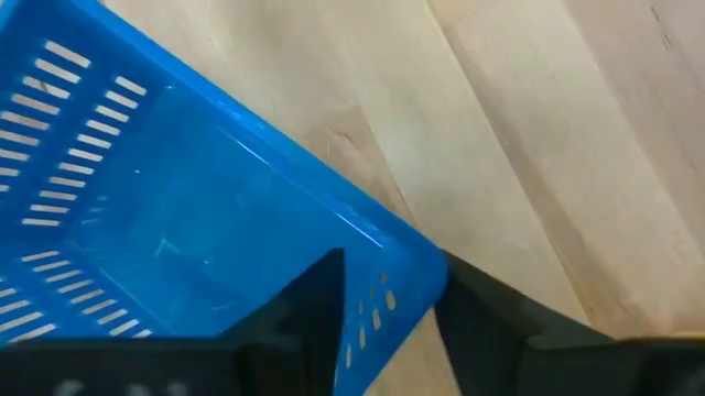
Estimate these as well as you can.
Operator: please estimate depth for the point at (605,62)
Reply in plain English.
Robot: 14.3 cm.
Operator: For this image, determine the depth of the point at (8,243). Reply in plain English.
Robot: Estimated at 14.3 cm.
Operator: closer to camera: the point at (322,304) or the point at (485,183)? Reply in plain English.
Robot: The point at (322,304) is nearer the lens.
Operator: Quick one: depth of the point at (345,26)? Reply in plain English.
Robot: Its depth is about 15.7 cm.
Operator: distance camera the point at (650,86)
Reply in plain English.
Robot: Looks like 14.1 cm.
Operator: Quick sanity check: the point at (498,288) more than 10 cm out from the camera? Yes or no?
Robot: No.
